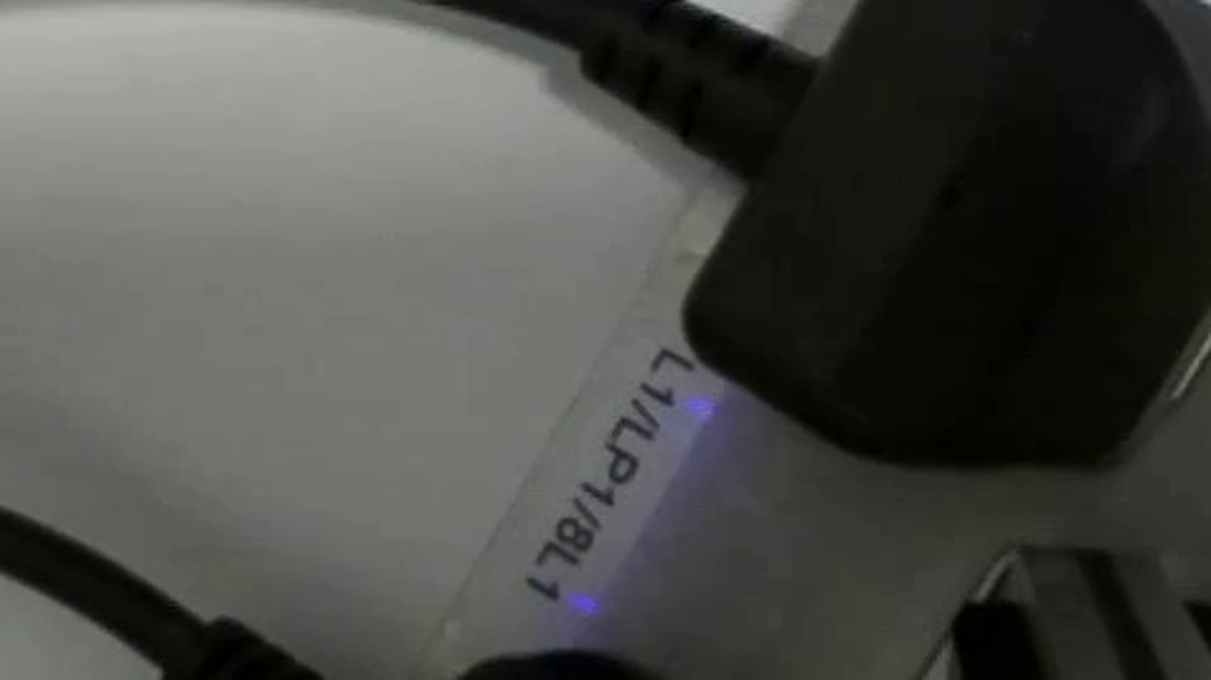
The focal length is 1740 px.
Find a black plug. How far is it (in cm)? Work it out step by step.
Position in the image: (968, 270)
Edges: (692, 290), (1196, 95)
Size in pixels = √((1196 − 692)² + (290 − 95)²) = 540 px
True size ≈ 4.9 cm
Depth = focal length × true size ÷ size in pixels = 1740 × 4.9 ÷ 540 = 15.8 cm
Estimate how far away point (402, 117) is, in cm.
20.0
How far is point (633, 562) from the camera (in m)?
0.188
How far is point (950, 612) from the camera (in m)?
0.179
